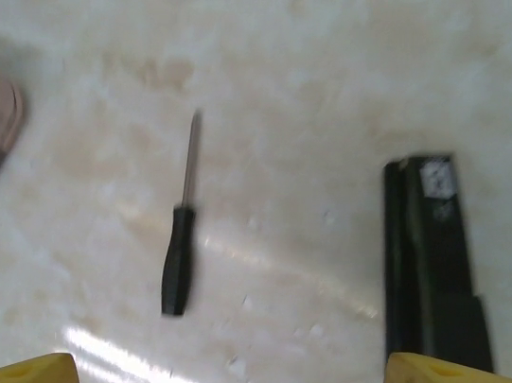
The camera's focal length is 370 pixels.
**Question:** In the wrist camera image, does the black stapler at pixel x=432, y=265 need to be moved right or left to be at the screwdriver at pixel x=180, y=255?
A. left
B. right
**Answer:** A

**Question:** If the gripper travels 6.3 centimetres the way it's pointing, do its fingertips stop short of the point level with the screwdriver at pixel x=180, y=255?
A. Yes
B. No
**Answer:** A

